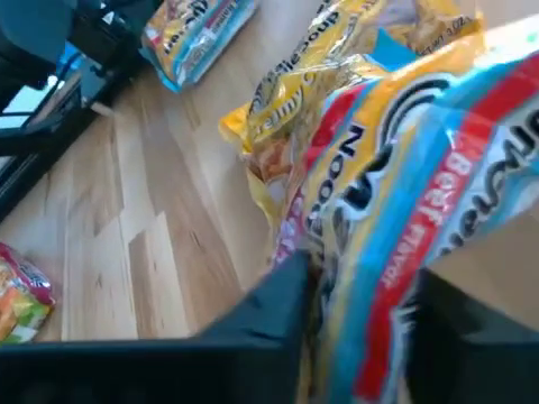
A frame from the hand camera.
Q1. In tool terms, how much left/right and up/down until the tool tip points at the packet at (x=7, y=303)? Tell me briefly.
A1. Adjust 26.0cm to the left and 12.2cm down.

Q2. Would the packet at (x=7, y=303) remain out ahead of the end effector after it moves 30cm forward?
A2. No

